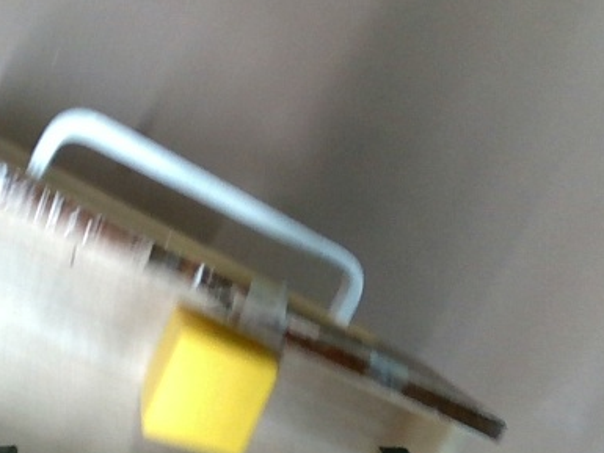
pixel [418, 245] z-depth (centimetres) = 47.0
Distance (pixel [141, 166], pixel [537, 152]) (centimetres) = 29.6
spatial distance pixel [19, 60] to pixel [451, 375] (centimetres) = 39.5
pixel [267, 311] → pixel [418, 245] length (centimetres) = 23.8
